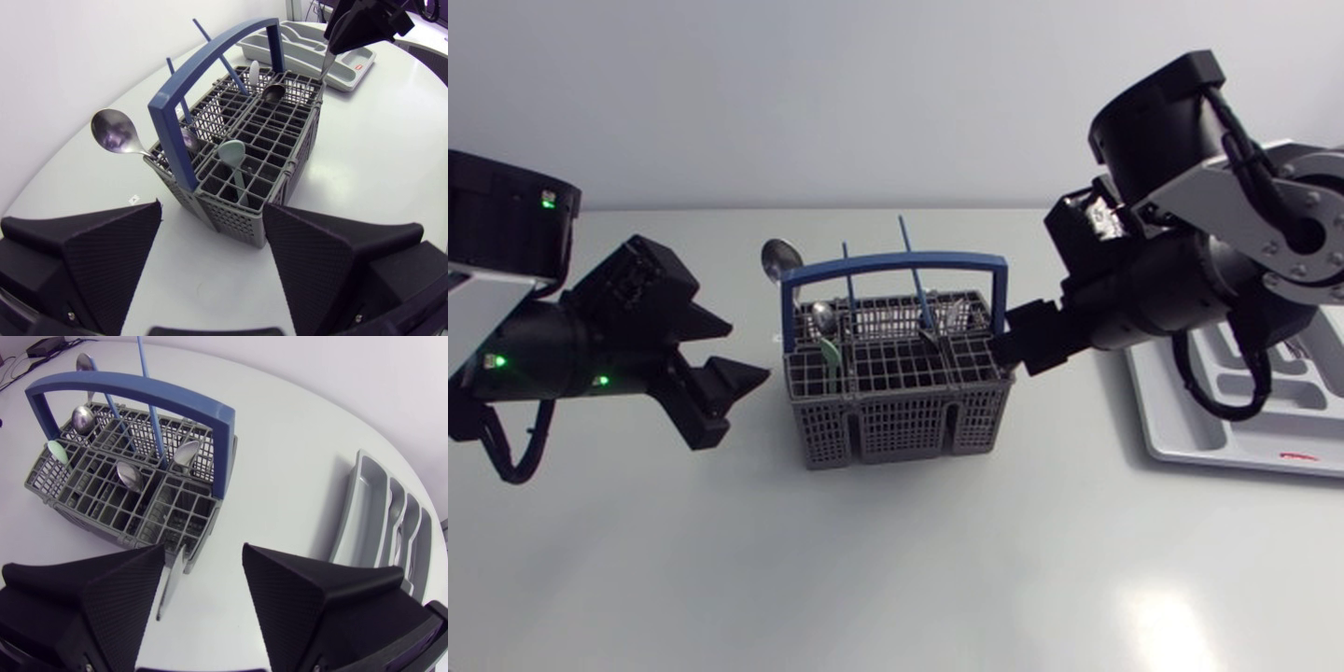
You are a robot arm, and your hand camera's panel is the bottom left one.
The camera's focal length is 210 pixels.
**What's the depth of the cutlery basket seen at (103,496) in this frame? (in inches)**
It's 7.0 inches away.

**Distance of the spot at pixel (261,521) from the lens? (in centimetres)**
The depth is 32.2 centimetres.

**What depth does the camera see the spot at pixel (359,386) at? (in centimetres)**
It's about 44.4 centimetres away.

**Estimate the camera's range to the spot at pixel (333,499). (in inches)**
Estimated at 14.2 inches.

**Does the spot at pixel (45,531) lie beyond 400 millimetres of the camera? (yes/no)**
no

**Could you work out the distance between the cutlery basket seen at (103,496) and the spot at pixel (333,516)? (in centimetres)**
The distance is about 35.5 centimetres.

